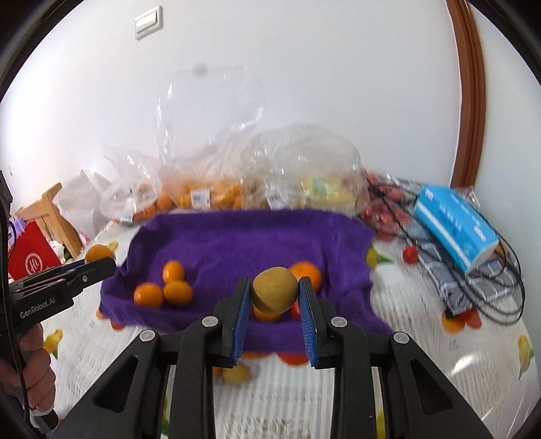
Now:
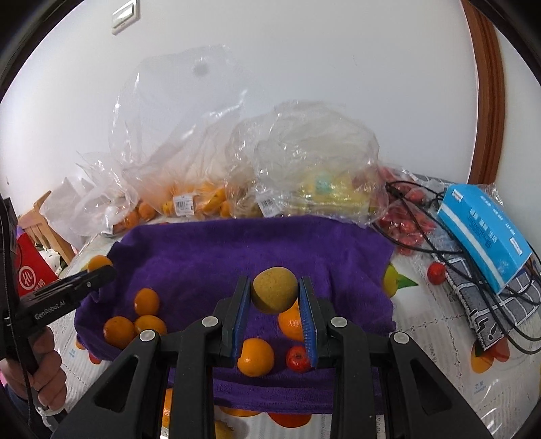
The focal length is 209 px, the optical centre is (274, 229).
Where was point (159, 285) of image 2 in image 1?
[182, 261]
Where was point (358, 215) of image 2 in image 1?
[345, 207]
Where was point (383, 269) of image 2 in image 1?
[366, 249]
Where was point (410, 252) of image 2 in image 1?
[388, 238]
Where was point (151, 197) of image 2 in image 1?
[172, 190]
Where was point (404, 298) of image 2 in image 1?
[383, 272]
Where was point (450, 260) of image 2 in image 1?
[422, 246]
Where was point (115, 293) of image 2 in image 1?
[140, 269]
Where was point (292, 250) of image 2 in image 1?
[293, 235]
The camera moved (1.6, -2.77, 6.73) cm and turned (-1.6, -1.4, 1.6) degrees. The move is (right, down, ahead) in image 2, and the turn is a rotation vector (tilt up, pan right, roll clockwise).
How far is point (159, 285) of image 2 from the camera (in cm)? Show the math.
In image 1: (182, 261)
Lens distortion: too large to triangulate
Estimated depth ≈ 23.7 cm
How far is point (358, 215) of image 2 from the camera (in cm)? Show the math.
In image 1: (345, 207)
Lens distortion: small
With the camera's turn undone = (345, 207) rotated by (1.6, 1.4, -1.6) degrees = (350, 199)
Shift in y = 199 − 215 = -16 px
Pixels from centre = 199 − 229 = -30 px
Depth = (focal length × move down − pixels from centre × move ahead) ÷ shift = (209 × (-2.77) − (-30) × 6.73) ÷ (-16) = (-578.93 − (-201.9)) ÷ (-16) = -377.03 ÷ (-16) = 23.6 cm
